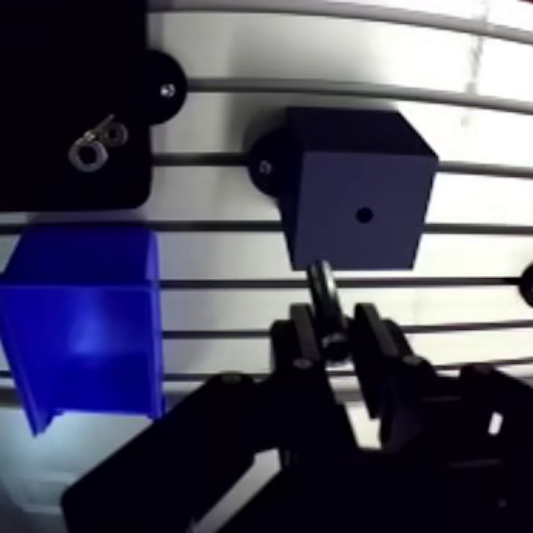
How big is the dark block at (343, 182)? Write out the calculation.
Real span ≈ 9.6 cm
Edges: (343, 109), (343, 270)
Span in pixels = 270 − 109 = 161 px
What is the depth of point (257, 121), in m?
0.328
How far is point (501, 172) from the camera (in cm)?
36.0
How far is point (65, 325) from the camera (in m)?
0.416
